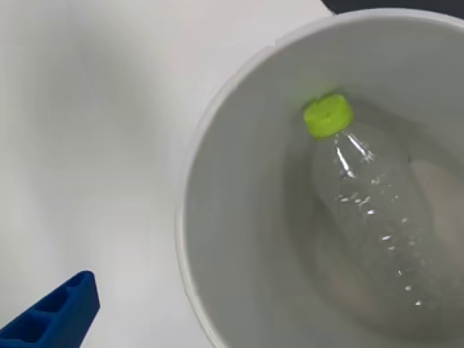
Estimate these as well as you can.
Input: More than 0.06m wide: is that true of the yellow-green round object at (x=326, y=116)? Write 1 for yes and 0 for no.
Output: 0
